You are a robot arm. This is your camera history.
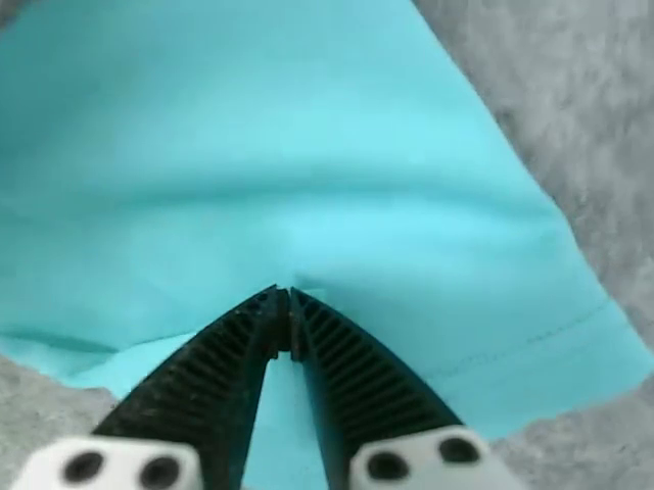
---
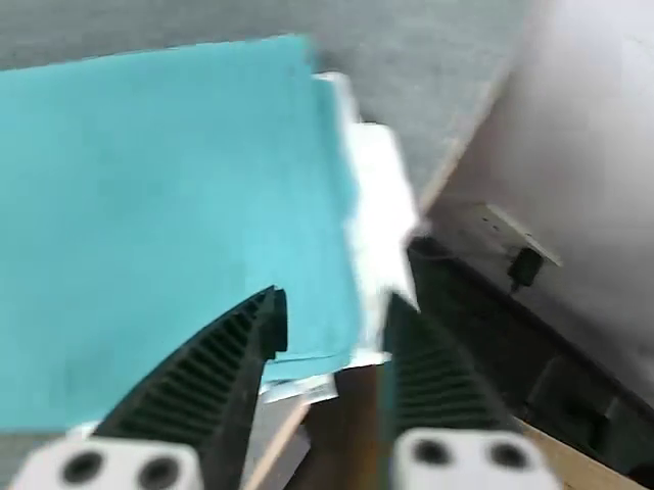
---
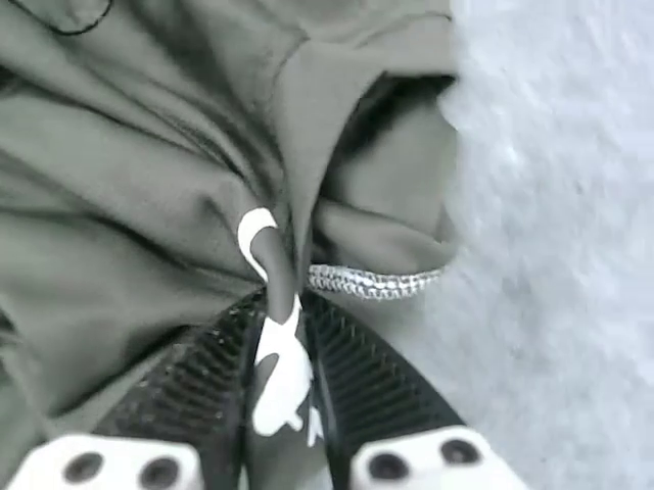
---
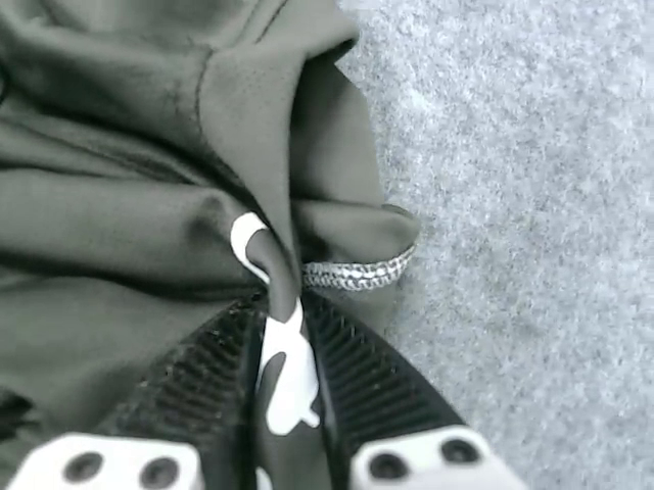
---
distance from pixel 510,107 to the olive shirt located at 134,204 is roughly 0.132 meters
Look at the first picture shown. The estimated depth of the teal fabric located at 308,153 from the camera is 0.129 meters.
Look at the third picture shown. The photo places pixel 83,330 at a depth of 0.129 meters.
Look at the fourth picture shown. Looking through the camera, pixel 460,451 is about 0.079 meters away.
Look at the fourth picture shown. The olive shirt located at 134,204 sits 0.130 meters from the camera.
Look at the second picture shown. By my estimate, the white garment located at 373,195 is 0.222 meters from the camera.
